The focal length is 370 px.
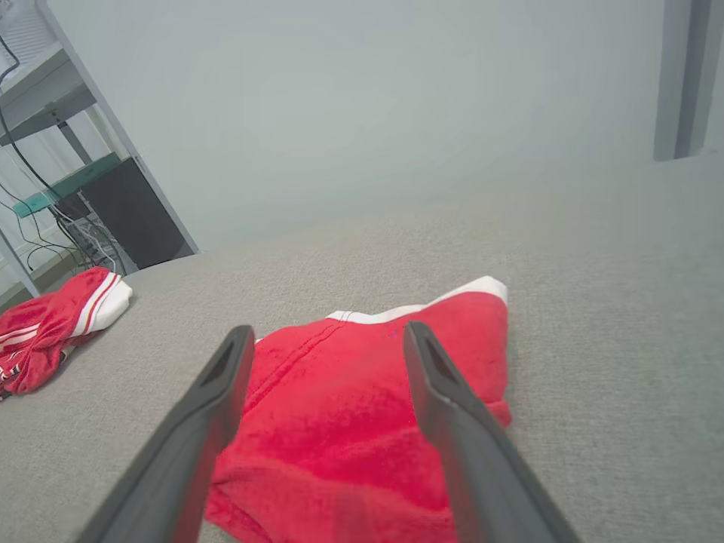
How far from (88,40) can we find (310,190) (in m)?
0.498

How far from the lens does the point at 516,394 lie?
192mm

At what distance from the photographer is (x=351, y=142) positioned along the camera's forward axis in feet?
2.248

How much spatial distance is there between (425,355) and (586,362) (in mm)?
146

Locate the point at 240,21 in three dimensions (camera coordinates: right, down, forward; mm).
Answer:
(-198, -404, 611)

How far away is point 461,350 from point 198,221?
832 mm

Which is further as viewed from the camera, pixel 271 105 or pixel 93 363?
pixel 271 105

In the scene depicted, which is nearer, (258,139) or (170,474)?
(170,474)

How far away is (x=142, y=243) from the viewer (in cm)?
145.9

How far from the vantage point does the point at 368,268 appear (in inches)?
13.32

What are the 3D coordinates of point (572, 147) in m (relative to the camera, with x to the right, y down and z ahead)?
(0.322, -0.189, 0.619)

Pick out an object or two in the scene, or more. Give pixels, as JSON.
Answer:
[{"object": "folded garment", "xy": [363, 407]}]

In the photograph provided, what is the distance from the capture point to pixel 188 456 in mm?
62

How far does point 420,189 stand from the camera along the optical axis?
0.708 meters

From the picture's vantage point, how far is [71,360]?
0.376 metres

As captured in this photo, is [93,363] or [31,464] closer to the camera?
[31,464]

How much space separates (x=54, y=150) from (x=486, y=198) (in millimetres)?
2398

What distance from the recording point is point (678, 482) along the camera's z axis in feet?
0.466
